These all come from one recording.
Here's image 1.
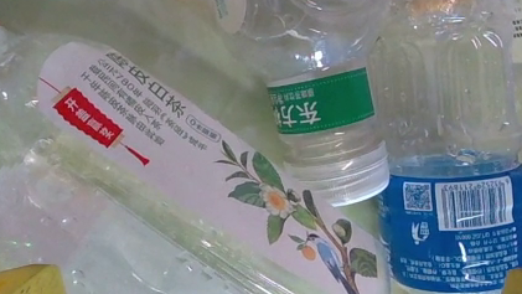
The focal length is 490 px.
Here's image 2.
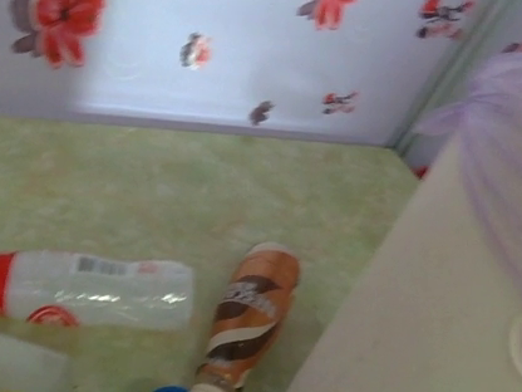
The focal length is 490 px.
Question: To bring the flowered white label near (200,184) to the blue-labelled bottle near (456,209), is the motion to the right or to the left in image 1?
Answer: Right

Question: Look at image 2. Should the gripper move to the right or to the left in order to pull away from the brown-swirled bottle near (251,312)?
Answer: Right

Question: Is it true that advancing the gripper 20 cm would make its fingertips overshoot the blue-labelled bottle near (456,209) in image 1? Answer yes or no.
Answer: Yes

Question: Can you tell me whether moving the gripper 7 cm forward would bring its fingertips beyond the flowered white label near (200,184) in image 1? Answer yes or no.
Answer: Yes

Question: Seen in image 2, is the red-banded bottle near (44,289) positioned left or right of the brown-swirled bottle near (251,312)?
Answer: Left

